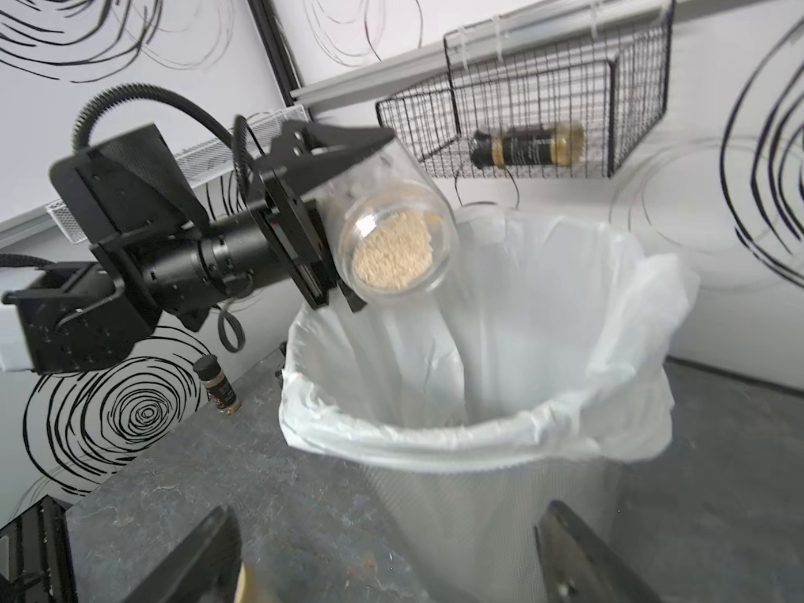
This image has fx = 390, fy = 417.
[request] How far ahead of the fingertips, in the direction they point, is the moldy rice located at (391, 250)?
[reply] 175 millimeters.
